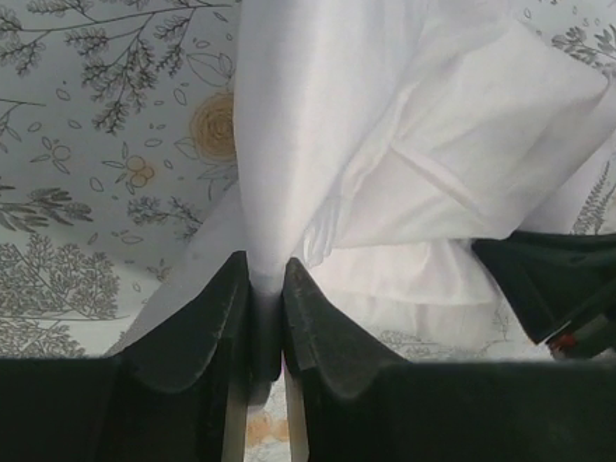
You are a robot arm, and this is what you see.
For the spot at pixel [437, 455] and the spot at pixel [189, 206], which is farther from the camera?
The spot at pixel [189, 206]

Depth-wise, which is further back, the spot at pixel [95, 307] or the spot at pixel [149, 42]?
The spot at pixel [95, 307]

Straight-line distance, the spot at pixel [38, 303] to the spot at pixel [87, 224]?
2.1 inches

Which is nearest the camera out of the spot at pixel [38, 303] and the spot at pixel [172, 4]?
The spot at pixel [172, 4]

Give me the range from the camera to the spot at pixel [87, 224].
11.2 inches

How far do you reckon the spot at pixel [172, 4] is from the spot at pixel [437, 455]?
10.2 inches

